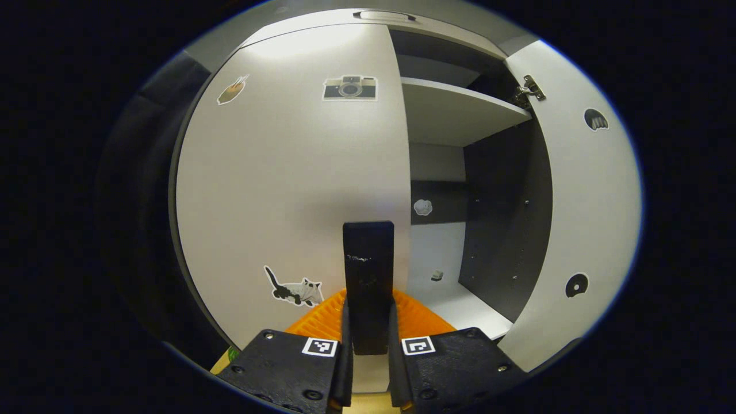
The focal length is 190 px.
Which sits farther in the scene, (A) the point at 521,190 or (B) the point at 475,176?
(B) the point at 475,176

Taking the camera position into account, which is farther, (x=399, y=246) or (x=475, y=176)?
(x=475, y=176)

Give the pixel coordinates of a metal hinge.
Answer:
(529,91)

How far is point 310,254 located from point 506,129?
0.385m

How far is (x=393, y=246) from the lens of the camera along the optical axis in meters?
0.108

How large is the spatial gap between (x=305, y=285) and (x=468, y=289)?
0.461 m

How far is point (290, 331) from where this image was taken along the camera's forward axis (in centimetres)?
7.2

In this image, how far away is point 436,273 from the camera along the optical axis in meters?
0.467

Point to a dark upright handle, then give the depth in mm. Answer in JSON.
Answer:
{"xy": [368, 270], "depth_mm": 108}

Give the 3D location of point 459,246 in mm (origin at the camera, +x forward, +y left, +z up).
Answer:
(454, -252, -114)

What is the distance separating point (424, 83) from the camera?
161 mm

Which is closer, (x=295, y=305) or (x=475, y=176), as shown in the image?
(x=295, y=305)

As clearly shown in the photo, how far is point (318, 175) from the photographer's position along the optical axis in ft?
0.439

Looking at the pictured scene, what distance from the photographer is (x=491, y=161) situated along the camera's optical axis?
309 millimetres

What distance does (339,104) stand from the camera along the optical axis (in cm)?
13.2

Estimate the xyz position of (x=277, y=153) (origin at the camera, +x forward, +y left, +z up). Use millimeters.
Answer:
(130, 73, 51)

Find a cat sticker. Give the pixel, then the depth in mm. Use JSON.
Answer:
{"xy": [295, 290], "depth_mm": 139}

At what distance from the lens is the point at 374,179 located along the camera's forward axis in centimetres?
13.7

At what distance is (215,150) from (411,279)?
523 millimetres

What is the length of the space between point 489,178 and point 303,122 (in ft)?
1.222
